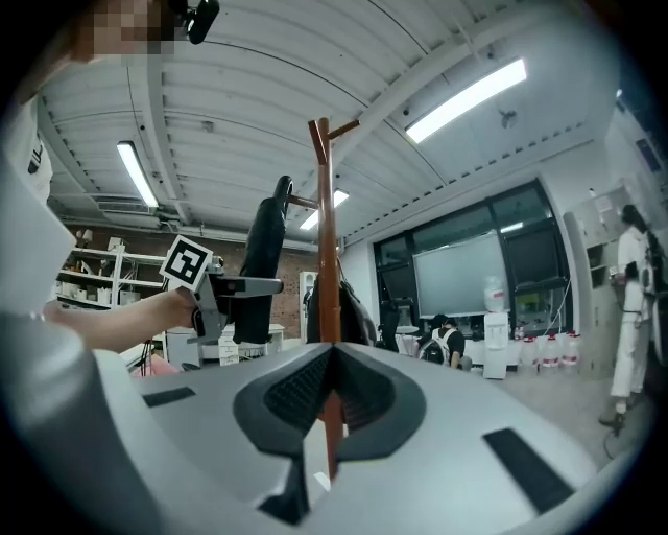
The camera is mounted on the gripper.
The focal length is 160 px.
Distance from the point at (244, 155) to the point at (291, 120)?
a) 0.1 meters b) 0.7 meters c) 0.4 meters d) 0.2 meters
b
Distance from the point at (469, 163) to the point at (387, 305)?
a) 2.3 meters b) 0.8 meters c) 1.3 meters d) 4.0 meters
a
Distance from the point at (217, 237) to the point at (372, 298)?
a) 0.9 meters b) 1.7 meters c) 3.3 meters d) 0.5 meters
c
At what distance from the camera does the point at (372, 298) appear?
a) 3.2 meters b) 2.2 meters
a
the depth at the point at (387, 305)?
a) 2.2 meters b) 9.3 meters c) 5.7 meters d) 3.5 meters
a
